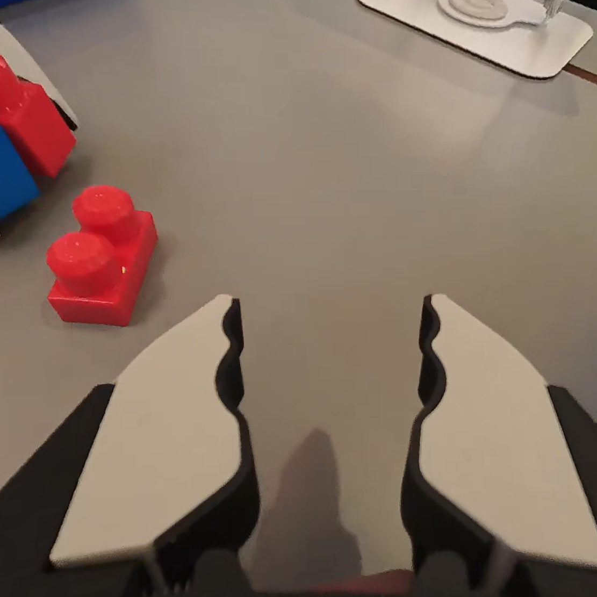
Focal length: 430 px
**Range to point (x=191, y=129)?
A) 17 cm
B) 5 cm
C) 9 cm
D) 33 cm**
D

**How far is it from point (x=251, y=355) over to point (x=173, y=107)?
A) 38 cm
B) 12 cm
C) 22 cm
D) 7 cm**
C

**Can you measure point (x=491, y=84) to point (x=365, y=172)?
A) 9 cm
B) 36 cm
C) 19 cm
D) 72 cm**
C

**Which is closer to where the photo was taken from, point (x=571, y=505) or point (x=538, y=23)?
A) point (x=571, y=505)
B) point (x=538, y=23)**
A

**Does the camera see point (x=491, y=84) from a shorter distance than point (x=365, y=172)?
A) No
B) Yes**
A

